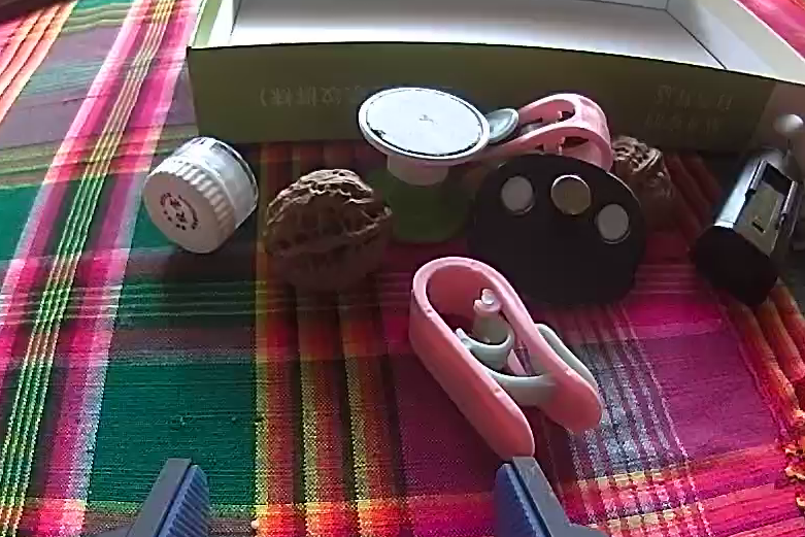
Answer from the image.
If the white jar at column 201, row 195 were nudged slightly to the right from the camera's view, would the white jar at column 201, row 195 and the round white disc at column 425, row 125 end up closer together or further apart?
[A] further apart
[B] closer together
[B]
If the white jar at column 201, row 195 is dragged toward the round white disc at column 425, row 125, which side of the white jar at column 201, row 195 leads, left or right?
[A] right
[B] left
[A]
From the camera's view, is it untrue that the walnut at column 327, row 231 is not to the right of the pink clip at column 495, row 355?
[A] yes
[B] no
[B]
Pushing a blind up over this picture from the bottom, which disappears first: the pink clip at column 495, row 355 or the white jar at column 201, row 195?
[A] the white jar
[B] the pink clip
[B]
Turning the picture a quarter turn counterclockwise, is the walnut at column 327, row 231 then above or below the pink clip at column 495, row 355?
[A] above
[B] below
[B]
